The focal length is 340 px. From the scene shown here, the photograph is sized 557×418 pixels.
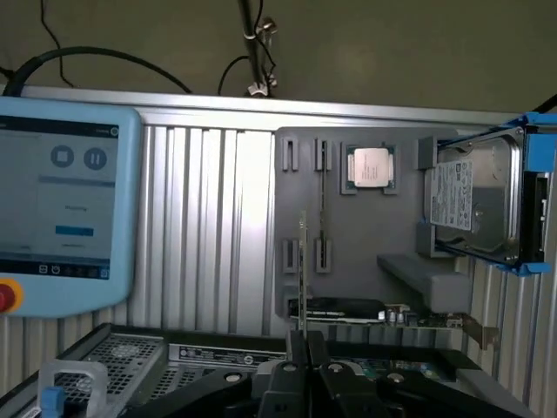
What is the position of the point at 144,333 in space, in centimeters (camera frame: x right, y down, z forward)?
(-15.4, 13.9, 39.1)

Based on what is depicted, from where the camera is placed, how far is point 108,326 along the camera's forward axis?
38.6 centimetres

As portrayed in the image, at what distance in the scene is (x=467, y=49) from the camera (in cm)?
124.8

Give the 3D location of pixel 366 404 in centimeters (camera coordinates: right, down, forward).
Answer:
(2.1, 4.4, 7.8)

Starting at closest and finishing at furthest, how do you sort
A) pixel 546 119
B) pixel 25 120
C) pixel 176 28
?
pixel 546 119 < pixel 25 120 < pixel 176 28

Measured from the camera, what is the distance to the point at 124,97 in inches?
15.08

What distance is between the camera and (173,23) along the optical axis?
1.224 metres

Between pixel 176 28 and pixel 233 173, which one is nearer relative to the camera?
pixel 233 173

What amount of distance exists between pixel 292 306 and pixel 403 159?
203 millimetres

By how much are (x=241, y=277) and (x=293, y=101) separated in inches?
8.25

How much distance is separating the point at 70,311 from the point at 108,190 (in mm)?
134

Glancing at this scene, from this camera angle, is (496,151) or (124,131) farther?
(124,131)

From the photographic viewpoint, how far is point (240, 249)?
1.302ft

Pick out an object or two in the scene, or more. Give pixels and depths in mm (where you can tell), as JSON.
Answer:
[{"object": "open computer case", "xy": [218, 352], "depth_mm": 384}, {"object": "ram", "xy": [301, 260]}, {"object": "expansion card", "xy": [348, 309], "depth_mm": 321}, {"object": "CPU", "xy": [369, 165], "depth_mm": 371}, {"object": "teach pendant", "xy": [62, 218], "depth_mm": 360}, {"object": "grey parts tray", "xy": [399, 235], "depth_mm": 389}]

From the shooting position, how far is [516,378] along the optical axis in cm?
40.9

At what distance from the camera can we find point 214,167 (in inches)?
15.41

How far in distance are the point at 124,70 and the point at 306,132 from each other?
111.3cm

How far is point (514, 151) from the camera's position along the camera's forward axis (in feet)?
0.791
